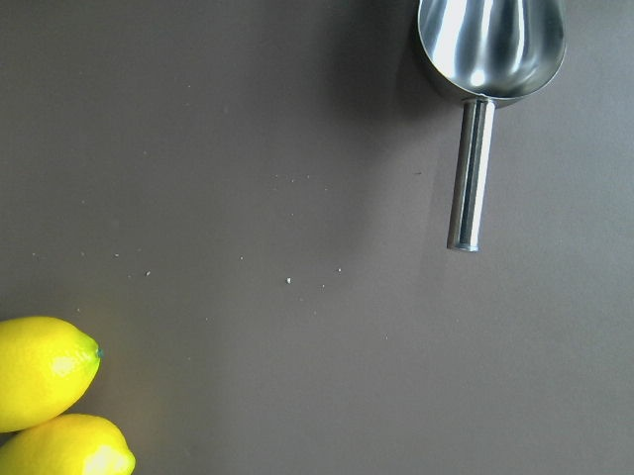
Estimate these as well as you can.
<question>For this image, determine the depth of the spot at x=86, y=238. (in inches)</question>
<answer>12.4 in.</answer>
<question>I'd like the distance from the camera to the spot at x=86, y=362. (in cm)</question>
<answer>28.7 cm.</answer>
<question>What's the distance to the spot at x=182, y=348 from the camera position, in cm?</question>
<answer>32.7 cm.</answer>
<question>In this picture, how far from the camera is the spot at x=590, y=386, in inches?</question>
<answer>14.0 in.</answer>
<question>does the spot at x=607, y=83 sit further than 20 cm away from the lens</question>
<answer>Yes.</answer>
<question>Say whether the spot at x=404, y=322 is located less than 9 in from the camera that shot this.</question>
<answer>No.</answer>
